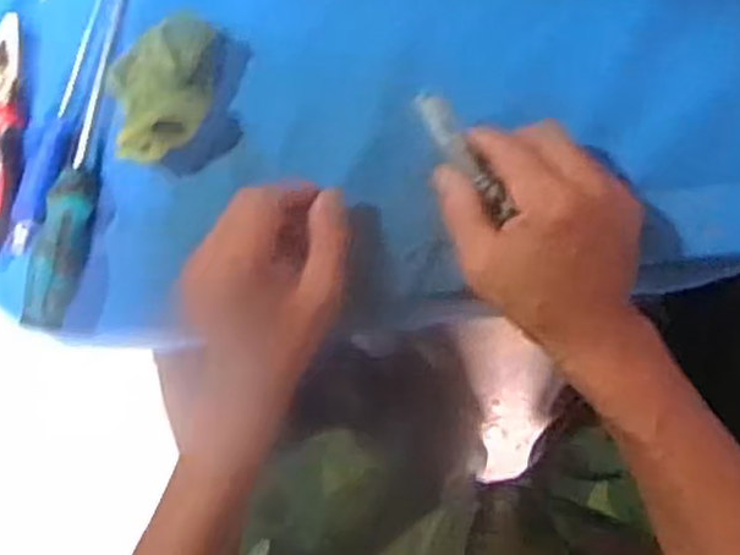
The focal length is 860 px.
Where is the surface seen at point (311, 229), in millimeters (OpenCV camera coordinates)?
(-34, -28, 498)

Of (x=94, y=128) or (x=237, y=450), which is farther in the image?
(x=94, y=128)

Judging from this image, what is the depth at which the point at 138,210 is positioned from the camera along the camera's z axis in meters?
0.551

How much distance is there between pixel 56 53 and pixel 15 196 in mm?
99

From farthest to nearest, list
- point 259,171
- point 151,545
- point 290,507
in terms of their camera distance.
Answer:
point 290,507 > point 259,171 > point 151,545

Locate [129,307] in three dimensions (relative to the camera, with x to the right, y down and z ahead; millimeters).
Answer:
(-155, 19, 560)

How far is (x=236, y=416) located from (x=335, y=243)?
0.114 metres

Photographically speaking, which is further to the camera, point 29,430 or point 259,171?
point 29,430

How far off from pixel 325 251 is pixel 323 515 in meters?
0.249

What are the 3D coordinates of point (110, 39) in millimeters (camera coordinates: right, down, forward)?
(-168, -154, 562)

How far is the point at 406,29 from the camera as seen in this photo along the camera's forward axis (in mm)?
525

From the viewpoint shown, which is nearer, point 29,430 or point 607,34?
point 607,34

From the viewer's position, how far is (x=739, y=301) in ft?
2.130

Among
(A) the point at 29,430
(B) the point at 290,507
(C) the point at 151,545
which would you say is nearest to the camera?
(C) the point at 151,545

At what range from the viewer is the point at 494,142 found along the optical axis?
1.552ft

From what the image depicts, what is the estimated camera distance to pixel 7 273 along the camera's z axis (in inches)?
22.67

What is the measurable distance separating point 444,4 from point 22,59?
0.918 ft

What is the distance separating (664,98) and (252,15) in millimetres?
263

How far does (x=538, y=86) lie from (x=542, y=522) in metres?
0.293

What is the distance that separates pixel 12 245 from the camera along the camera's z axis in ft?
1.861

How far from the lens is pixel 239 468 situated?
0.489m

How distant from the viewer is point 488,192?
0.480 m

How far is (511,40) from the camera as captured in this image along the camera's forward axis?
0.509 metres
